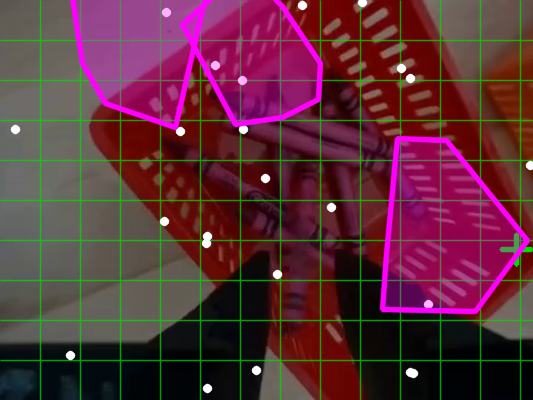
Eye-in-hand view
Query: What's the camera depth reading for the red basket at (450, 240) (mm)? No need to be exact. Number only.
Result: 186
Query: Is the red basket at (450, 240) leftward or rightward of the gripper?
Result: right
